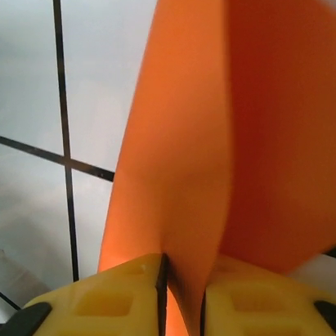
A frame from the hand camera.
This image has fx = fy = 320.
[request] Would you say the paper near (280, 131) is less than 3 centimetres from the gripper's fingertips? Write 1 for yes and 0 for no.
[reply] 0
